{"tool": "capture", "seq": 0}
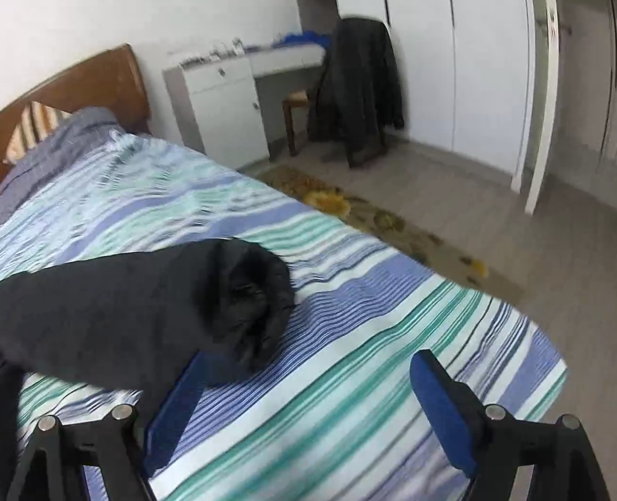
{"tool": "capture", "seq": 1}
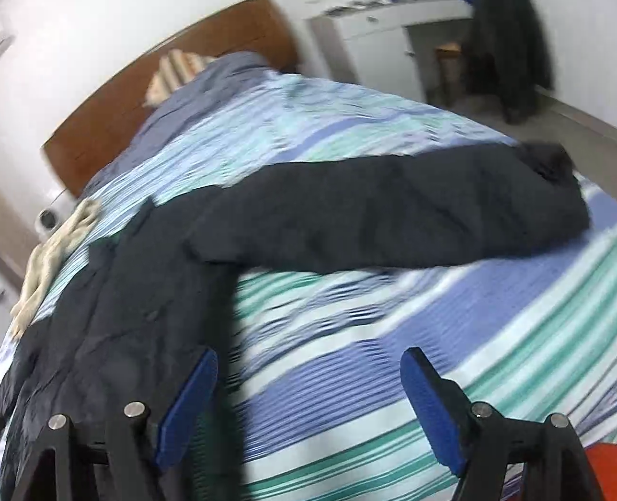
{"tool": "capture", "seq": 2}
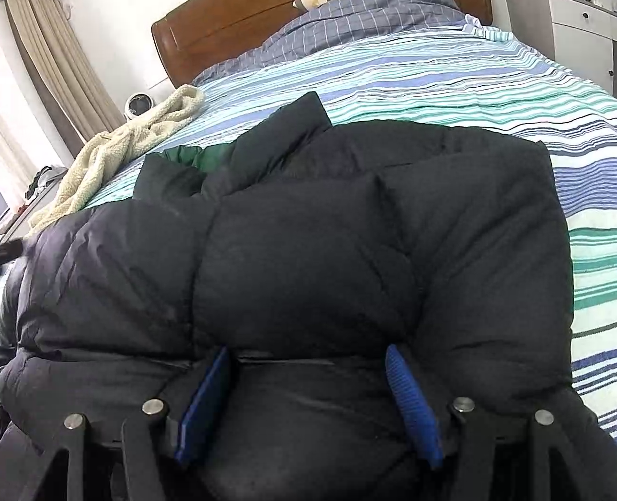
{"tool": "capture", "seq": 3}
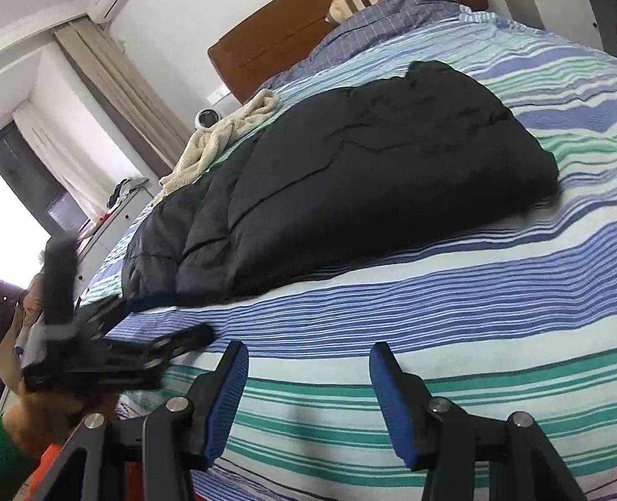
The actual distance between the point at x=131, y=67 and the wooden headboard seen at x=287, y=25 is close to 155cm.
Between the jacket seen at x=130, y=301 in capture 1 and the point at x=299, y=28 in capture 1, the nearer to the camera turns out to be the jacket seen at x=130, y=301 in capture 1.
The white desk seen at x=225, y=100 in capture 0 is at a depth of 147cm.
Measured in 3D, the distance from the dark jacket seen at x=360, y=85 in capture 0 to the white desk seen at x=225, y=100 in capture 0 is 75cm.
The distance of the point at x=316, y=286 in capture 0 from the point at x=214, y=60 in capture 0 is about 167cm.
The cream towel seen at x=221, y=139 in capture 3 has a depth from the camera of 93cm.
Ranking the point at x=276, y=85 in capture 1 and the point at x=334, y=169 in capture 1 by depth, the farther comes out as the point at x=276, y=85 in capture 1.
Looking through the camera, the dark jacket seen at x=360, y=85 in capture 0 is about 133cm away.
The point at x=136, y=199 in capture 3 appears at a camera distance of 209cm.
